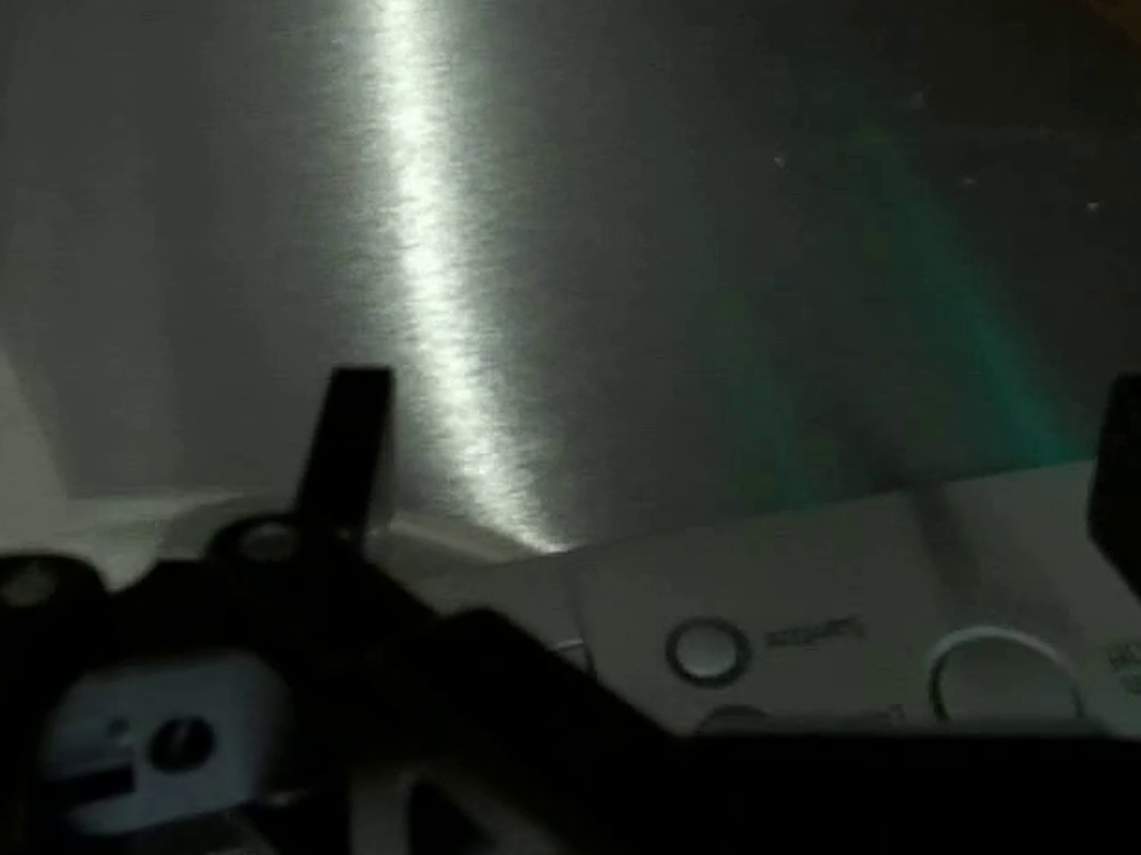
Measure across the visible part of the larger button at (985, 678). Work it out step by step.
Physical size ≈ 2.1 cm
Endpoints: (929, 677), (1073, 682)
Size in pixels = √((1073 - 929)² + (682 - 677)²) = 144 px
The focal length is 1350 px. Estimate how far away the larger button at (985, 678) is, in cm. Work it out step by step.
Depth = focal length · physical size / size in pixels = 1350 · 2.1 / 144 = 19.7 cm
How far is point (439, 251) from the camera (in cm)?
34.4
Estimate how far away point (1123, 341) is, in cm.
28.4
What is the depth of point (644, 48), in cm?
42.7
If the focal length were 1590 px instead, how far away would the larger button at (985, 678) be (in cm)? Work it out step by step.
Depth = focal length · physical size / size in pixels = 1590 · 2.1 / 144 = 23.2 cm
